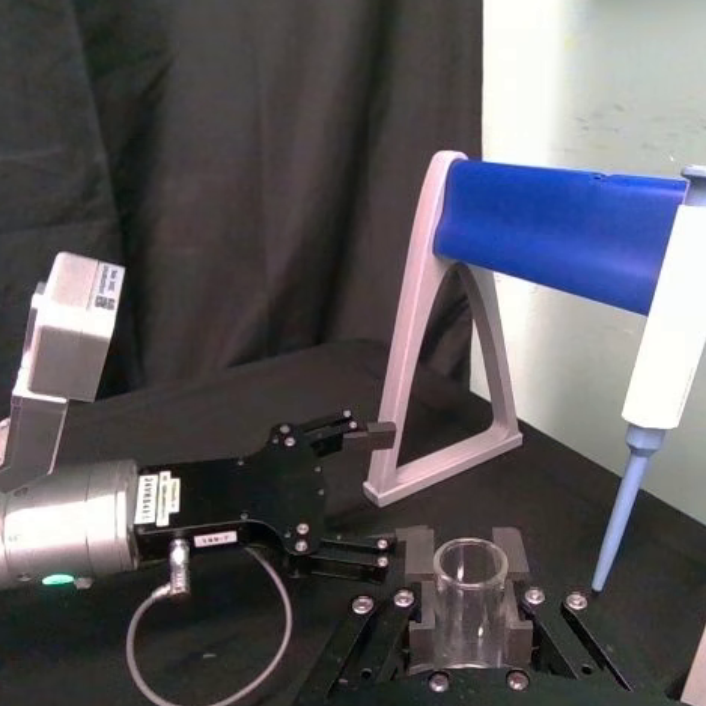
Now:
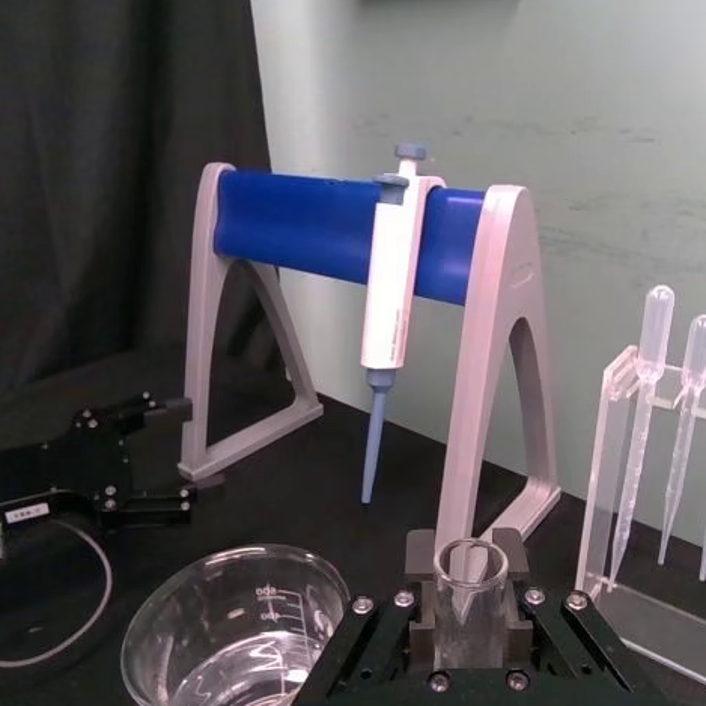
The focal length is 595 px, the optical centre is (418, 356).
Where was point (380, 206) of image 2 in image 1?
[683, 210]
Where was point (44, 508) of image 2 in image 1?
[232, 535]
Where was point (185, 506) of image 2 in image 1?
[383, 562]
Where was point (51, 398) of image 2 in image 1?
[247, 386]
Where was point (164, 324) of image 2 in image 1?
[357, 320]
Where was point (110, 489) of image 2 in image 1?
[302, 527]
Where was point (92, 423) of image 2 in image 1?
[289, 441]
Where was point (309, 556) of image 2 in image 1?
hidden
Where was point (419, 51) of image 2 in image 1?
[673, 31]
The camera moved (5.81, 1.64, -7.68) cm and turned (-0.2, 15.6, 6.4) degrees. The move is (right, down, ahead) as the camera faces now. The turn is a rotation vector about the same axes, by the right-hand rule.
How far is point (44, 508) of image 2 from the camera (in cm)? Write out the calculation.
Same point in image 1: (232, 535)
Lens distortion: small
Without the rotation = (232, 535) rotated by (0.2, -15.6, -6.4) degrees = (58, 588)
Disparity in y = 588 − 508 = 80 px
Pixels from centre = 588 − 356 = 232 px
Depth = (focal length × move down − pixels from centre × move ahead) / disparity = (595 × 1.64 − 232 × (-7.68)) / 80 = (975.8 − (-1781.76)) / 80 = 2757.56 / 80 = 34.5 cm
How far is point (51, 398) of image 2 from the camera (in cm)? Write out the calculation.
Same point in image 1: (247, 386)
Lens distortion: small
Without the rotation = (247, 386) rotated by (0.2, -15.6, -6.4) degrees = (57, 419)
Disparity in y = 419 − 398 = 21 px
Pixels from centre = 419 − 356 = 63 px
Depth = (focal length × move down − pixels from centre × move ahead) / disparity = (595 × 1.64 − 63 × (-7.68)) / 21 = (975.8 − (-483.84)) / 21 = 1459.64 / 21 = 69.5 cm
